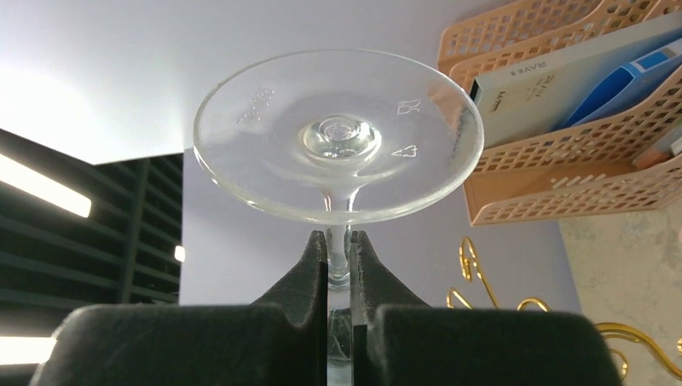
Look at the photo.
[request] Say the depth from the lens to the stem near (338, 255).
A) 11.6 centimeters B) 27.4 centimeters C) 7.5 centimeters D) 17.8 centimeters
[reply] A
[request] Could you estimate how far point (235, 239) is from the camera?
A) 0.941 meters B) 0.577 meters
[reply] A
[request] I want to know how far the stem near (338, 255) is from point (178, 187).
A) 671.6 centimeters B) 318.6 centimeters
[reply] B
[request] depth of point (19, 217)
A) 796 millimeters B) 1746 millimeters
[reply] B
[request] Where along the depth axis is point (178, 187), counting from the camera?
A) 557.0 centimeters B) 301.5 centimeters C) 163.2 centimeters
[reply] B
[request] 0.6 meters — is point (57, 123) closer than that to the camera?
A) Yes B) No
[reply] B
